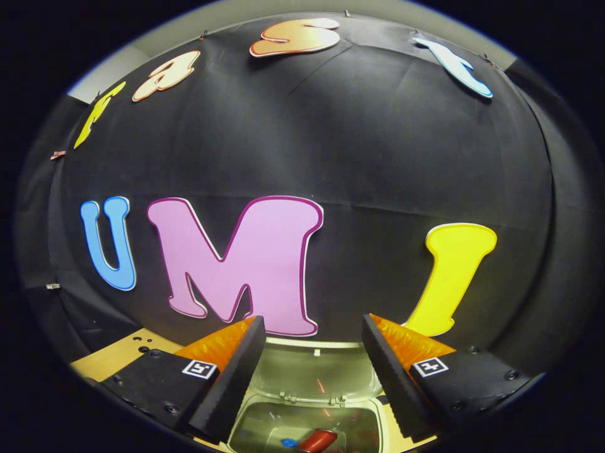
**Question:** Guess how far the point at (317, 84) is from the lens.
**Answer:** about 254 millimetres

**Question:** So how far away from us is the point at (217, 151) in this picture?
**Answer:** about 292 millimetres

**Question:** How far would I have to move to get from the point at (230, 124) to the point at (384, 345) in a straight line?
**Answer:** about 370 millimetres

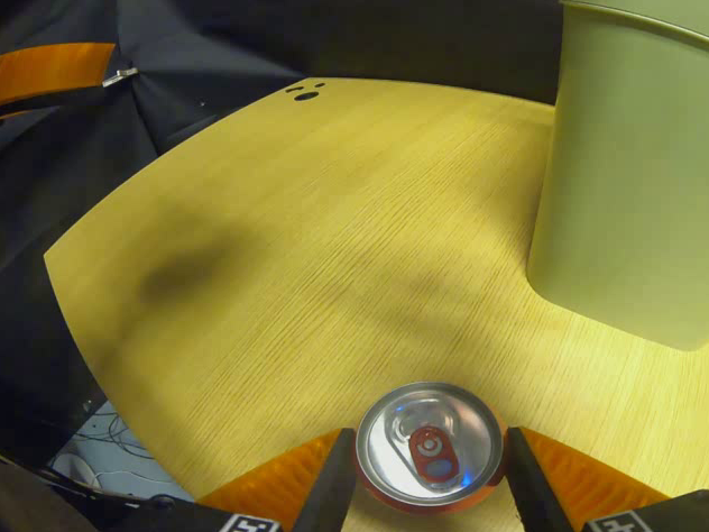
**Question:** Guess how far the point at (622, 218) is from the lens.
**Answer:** about 161 millimetres

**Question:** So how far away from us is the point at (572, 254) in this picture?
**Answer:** about 207 millimetres

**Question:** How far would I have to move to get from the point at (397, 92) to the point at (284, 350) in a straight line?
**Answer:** about 584 millimetres

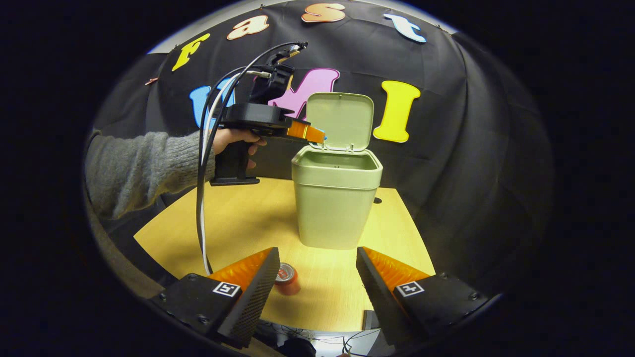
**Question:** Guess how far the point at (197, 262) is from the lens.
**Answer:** about 315 millimetres

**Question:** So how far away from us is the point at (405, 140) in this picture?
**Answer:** about 582 millimetres

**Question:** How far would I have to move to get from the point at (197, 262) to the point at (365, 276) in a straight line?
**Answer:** about 481 millimetres

